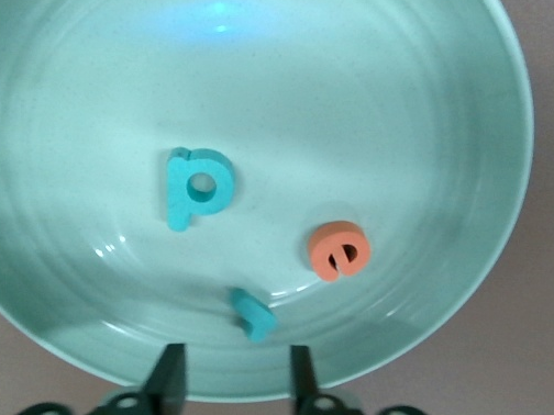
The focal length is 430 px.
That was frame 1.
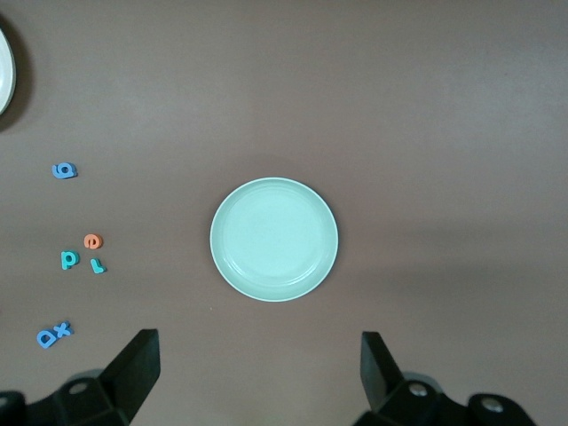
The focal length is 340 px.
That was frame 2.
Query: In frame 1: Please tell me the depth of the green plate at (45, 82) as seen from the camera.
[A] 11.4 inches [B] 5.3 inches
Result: [B]
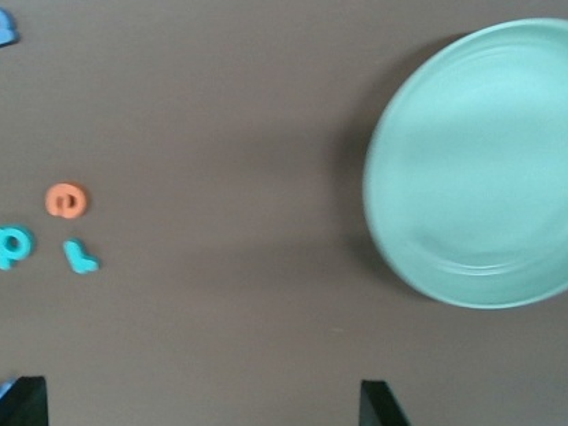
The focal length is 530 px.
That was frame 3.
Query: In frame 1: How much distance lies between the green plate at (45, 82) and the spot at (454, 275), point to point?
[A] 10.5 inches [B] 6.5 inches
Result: [B]
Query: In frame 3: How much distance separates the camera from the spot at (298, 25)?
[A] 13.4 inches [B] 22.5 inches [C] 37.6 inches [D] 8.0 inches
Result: [A]
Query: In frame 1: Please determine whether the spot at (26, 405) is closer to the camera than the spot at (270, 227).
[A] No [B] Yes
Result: [A]
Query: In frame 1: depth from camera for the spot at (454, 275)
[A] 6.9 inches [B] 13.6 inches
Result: [A]
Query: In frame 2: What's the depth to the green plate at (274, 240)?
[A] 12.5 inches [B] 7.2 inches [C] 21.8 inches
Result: [C]
